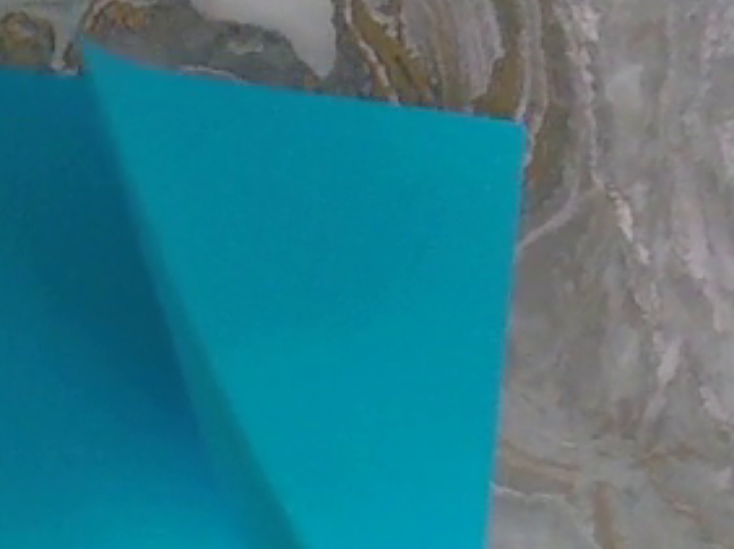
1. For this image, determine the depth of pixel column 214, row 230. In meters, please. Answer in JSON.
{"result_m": 0.123}
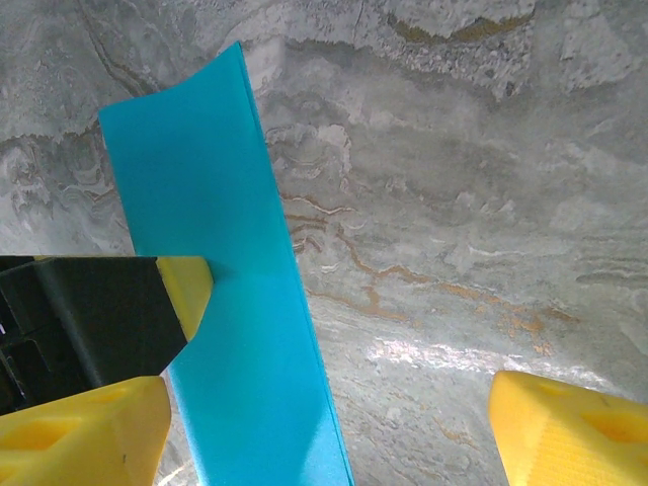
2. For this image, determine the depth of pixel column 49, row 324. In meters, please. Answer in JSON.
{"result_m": 0.124}
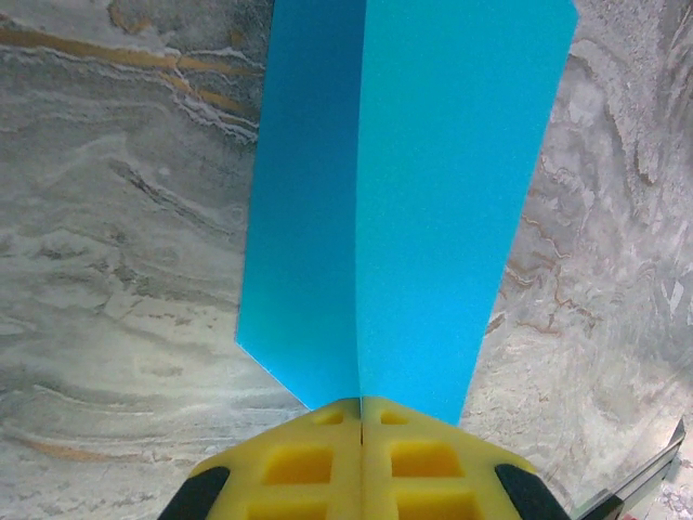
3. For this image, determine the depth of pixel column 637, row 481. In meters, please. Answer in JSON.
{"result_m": 0.465}
